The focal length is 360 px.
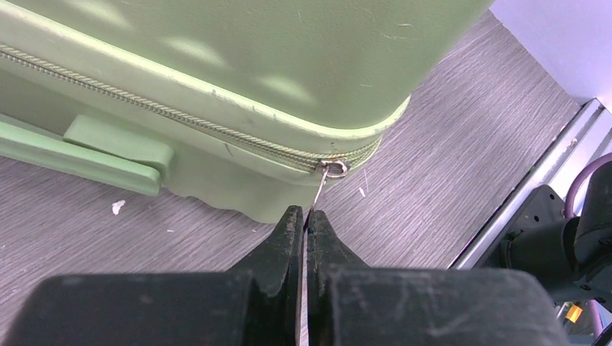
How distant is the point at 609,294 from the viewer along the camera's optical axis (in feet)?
0.751

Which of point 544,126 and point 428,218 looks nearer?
point 428,218

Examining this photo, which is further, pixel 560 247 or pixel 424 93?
pixel 424 93

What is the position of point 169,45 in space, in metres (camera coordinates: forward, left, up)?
(0.114, 0.044, 0.041)

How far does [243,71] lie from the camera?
11.6 cm

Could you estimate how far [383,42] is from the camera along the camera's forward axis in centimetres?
9.7

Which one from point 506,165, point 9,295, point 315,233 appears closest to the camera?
point 315,233

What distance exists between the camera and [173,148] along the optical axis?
169 millimetres

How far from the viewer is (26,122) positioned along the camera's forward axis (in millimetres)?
182

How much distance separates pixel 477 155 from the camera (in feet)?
1.197

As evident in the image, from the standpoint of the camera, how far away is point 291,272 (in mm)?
83

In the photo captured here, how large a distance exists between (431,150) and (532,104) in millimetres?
185

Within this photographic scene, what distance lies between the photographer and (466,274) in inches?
1.33

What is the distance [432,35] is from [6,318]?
0.829 feet

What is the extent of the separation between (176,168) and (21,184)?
116 millimetres

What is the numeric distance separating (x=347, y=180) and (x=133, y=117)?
18.9cm

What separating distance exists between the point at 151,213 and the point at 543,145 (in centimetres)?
41.7

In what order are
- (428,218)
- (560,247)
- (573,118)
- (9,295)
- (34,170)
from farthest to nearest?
(573,118) > (428,218) > (560,247) > (34,170) > (9,295)

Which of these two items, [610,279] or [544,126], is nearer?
[610,279]

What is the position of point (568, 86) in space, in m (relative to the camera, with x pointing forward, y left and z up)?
(0.477, -0.356, 0.117)

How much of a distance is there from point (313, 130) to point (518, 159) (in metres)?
0.339

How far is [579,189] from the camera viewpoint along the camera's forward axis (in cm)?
37.2

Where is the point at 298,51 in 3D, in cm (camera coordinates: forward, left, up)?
(10.6, 0.2, 3.6)
